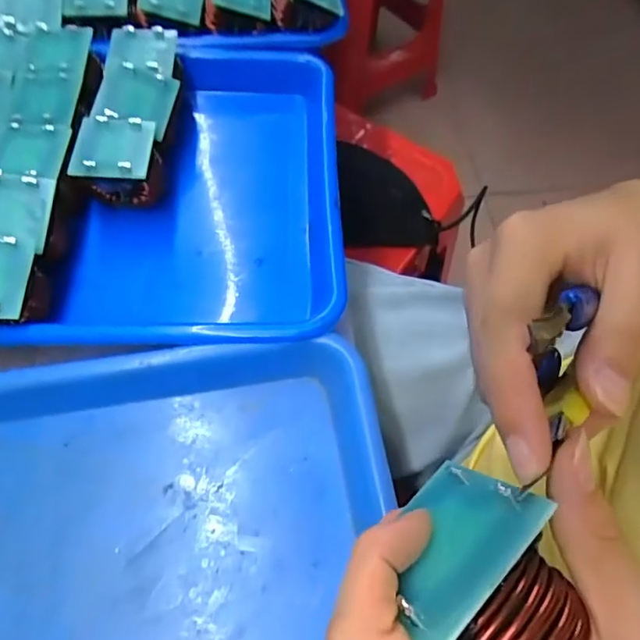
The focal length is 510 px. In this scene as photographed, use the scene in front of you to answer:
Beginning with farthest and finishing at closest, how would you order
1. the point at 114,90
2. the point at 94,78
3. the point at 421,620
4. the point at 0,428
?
the point at 94,78 > the point at 114,90 > the point at 0,428 > the point at 421,620

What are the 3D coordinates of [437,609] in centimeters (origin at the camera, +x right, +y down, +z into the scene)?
(2.7, 6.8, 12.0)

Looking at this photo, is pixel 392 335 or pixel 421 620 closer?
pixel 421 620

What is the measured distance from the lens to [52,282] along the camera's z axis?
0.297 meters

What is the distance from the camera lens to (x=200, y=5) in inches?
16.16

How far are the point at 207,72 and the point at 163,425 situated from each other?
27.7 centimetres

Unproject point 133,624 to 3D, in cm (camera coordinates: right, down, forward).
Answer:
(-8.5, 13.8, 23.3)

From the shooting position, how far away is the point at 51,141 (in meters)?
0.318

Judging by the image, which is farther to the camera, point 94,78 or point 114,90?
point 94,78

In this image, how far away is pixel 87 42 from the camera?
36.7 cm

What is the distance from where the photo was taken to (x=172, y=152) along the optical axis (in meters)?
0.366

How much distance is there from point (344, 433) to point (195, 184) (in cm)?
21.3

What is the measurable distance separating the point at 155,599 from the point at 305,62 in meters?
0.368

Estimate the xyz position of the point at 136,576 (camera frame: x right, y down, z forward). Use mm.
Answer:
(-87, 121, 242)

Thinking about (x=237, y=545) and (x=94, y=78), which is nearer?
(x=237, y=545)

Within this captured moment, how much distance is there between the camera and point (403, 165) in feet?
2.487

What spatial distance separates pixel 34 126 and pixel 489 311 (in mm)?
308

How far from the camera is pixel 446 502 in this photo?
0.147 meters

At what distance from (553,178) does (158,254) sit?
54.61 inches

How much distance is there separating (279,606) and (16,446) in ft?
0.516

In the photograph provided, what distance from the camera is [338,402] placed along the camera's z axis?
0.275m

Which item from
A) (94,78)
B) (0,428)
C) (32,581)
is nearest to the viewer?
(32,581)

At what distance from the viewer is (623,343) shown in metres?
0.148
